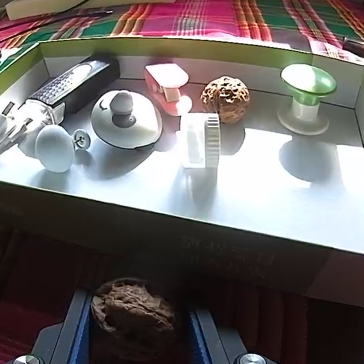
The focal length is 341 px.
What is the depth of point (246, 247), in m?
0.11
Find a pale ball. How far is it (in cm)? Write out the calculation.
Position in the image: (54, 149)
Endpoints: (54, 124), (54, 172)
Span in the image = 172 - 124 = 48 px
Actual span ≈ 2.5 cm
Depth = focal length × actual span / span in the image = 341 × 2.5 / 48 = 17.8 cm
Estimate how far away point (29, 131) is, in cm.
21.7
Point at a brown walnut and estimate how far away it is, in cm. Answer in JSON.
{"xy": [135, 326], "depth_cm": 10.2}
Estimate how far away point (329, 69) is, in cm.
17.7
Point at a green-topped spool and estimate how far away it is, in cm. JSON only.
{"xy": [306, 96], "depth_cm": 16.6}
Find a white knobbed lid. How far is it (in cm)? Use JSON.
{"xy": [126, 118], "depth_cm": 17.8}
